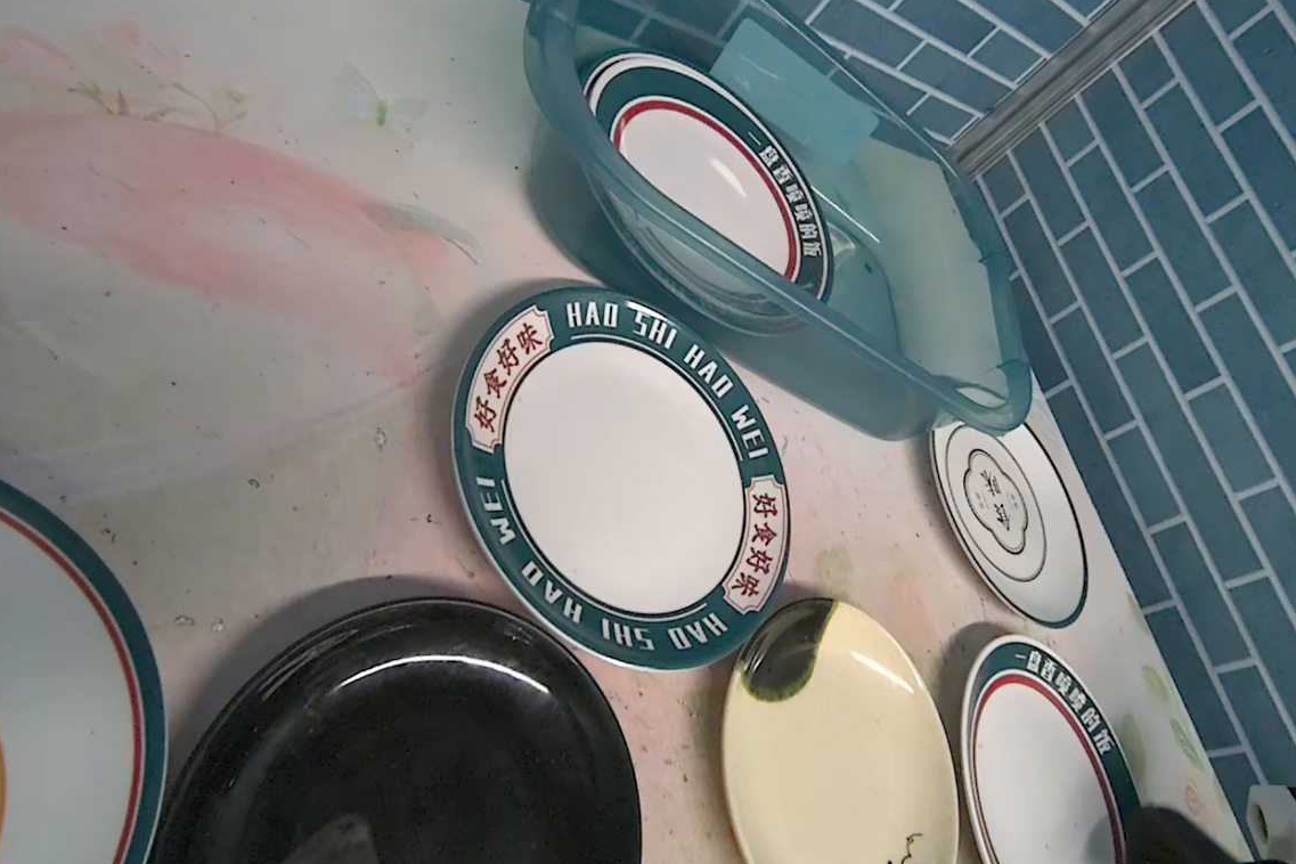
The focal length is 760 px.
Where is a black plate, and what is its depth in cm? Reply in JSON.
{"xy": [431, 722], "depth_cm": 26.5}
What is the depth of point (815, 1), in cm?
60.3
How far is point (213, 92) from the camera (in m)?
0.327
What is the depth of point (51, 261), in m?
0.263
